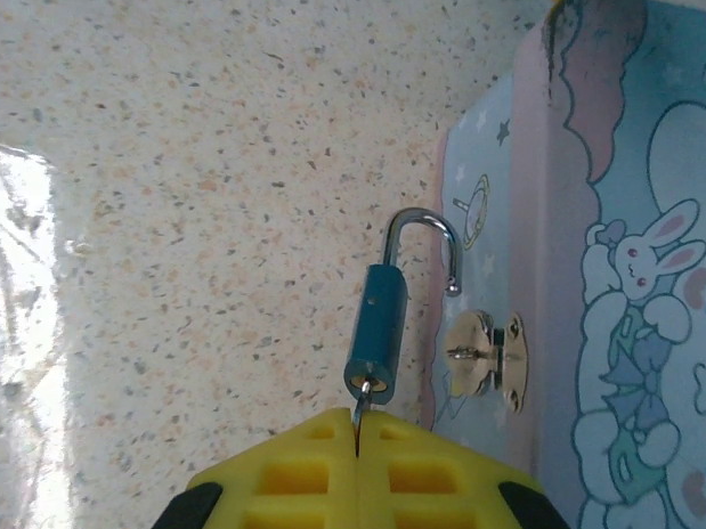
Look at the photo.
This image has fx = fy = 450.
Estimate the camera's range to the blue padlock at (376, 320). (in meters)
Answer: 0.089 m
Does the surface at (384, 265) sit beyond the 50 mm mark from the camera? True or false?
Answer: true
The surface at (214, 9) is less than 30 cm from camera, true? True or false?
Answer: true
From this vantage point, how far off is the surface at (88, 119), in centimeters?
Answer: 15.0 cm
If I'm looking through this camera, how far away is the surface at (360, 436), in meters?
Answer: 0.078 m
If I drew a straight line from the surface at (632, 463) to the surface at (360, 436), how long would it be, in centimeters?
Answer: 5.9 cm
